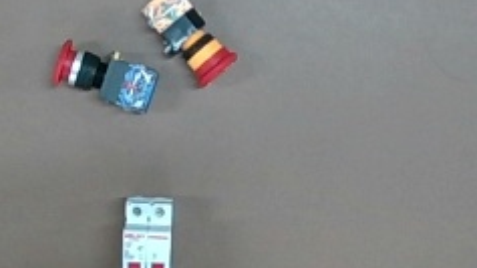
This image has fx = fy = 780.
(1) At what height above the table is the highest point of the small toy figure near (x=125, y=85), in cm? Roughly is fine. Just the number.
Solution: 3
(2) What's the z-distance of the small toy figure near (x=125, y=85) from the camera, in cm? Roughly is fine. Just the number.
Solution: 60
